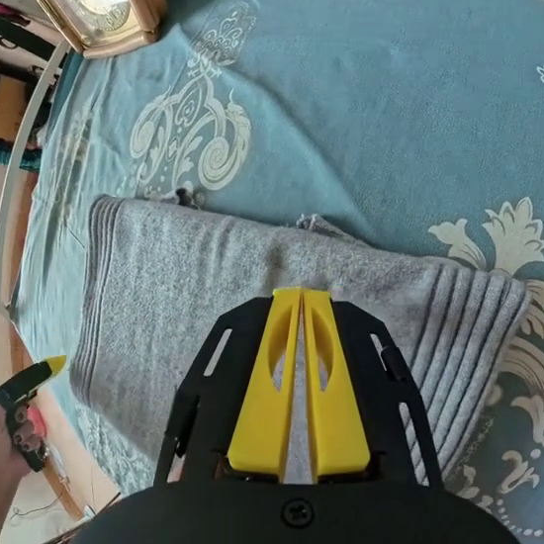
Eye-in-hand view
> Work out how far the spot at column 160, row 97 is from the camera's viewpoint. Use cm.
37.7 cm
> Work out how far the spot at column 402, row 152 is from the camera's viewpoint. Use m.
0.214 m
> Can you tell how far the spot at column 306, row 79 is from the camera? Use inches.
10.2 in
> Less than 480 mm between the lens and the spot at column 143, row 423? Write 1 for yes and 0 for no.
1
